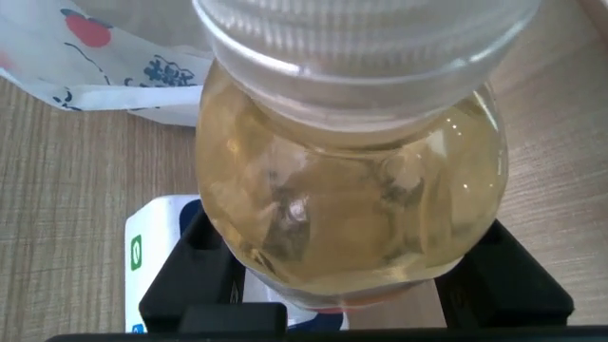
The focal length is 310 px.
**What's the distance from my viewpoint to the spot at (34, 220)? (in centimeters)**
It's roughly 15.8 cm from the lens.

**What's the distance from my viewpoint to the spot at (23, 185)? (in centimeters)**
It's roughly 16.1 cm from the lens.

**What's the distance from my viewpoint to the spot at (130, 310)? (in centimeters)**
It's roughly 16.1 cm from the lens.

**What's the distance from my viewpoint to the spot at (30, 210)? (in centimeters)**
It's roughly 15.9 cm from the lens.

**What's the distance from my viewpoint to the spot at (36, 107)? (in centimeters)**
It's roughly 17.8 cm from the lens.

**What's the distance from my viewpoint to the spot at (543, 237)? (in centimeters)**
It's roughly 28.5 cm from the lens.

